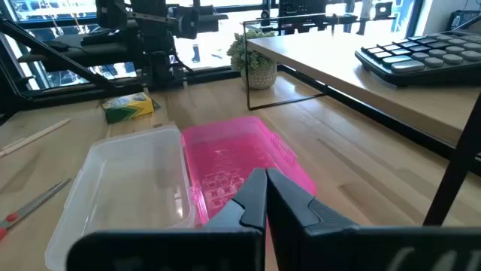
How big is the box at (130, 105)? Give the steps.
Real size ≈ 9.3 cm
Opposite edges: (105, 112), (151, 101)
Size in the image = √((151 - 105)² + (112 - 101)²) = 47 px
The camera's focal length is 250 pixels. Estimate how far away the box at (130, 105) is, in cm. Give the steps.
Distance = focal length × real size / size in the image = 250 × 9.3 / 47 = 49.5 cm
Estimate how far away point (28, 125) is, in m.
0.520
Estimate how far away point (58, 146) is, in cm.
43.6
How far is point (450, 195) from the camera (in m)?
0.164
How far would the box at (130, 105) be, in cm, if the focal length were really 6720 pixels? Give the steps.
Distance = focal length × real size / size in the image = 6720 × 9.3 / 47 = 1329.7 cm
